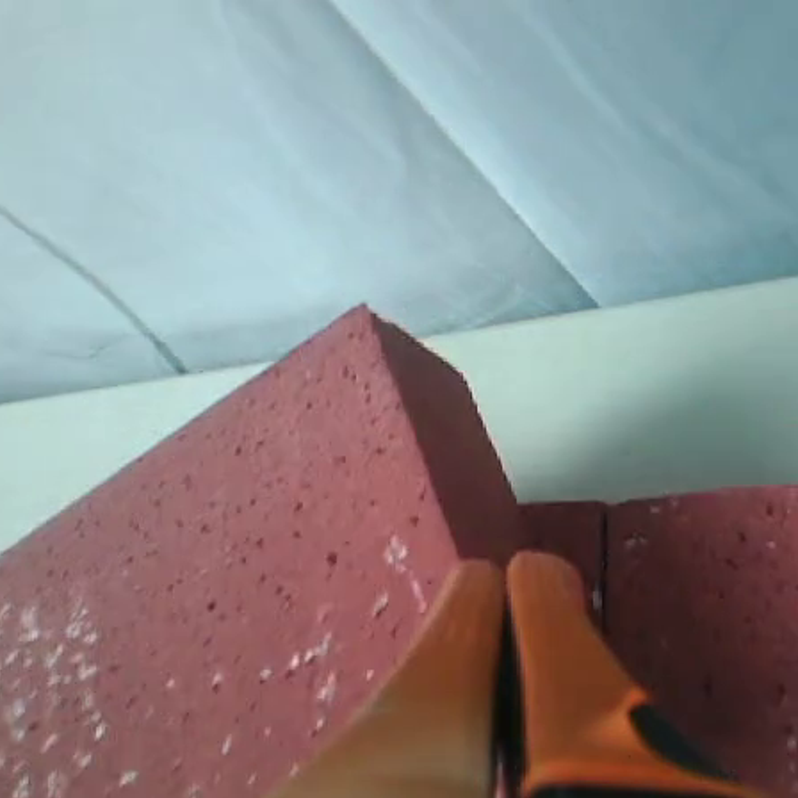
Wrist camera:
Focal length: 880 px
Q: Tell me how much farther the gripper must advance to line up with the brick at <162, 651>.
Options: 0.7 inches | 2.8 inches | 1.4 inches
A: 2.8 inches
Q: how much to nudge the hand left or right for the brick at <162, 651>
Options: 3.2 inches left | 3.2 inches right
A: 3.2 inches left
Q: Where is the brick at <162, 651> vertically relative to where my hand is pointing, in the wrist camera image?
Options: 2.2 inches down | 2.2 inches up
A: 2.2 inches down
